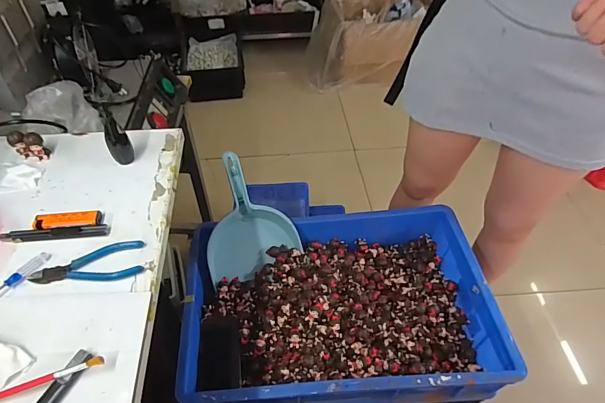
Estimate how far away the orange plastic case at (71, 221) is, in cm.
49.4
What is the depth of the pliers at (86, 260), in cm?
46.3
